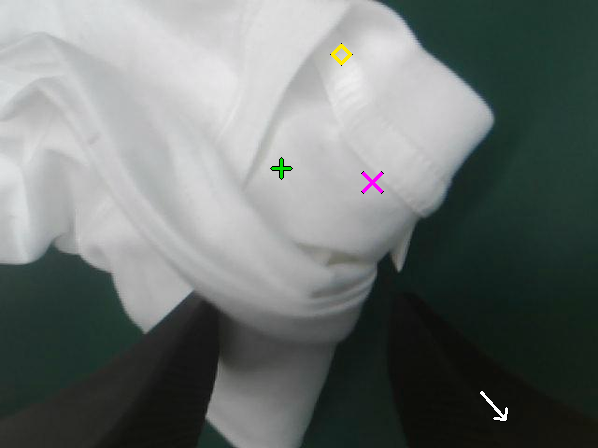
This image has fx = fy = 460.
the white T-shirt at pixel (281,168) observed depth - 11.6 centimetres.
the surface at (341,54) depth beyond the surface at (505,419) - 4.8 centimetres.
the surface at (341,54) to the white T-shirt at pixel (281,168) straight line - 3.2 centimetres.
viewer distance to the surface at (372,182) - 10.9 centimetres.
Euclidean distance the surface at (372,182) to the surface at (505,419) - 5.7 centimetres.
